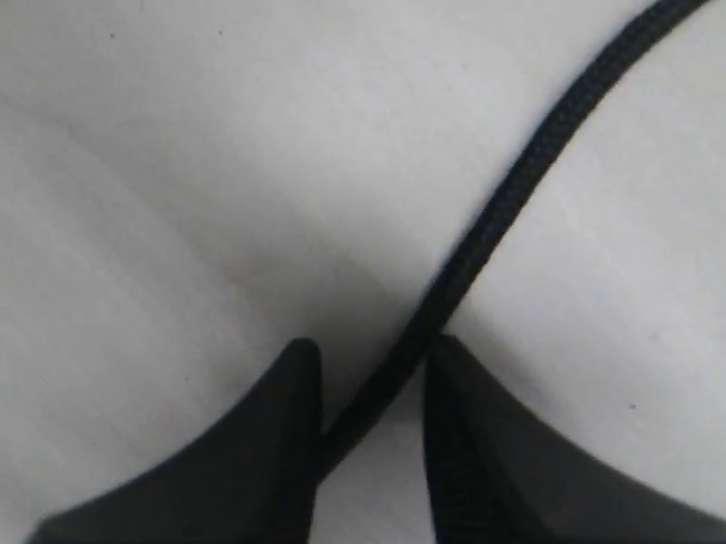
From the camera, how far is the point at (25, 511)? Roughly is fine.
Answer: approximately 13 cm
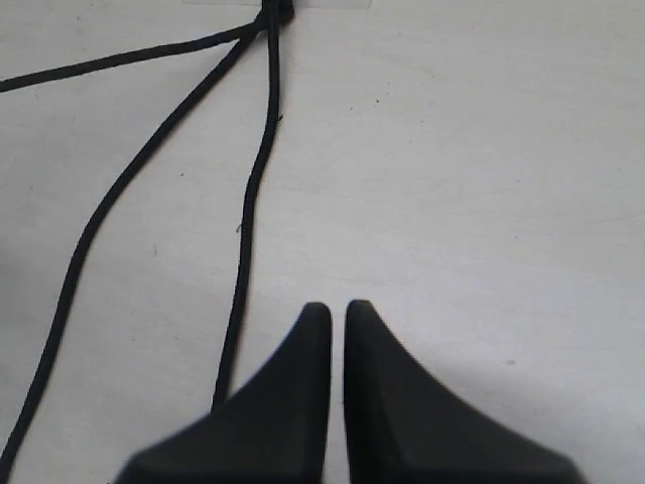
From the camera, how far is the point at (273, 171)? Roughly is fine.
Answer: approximately 30 cm
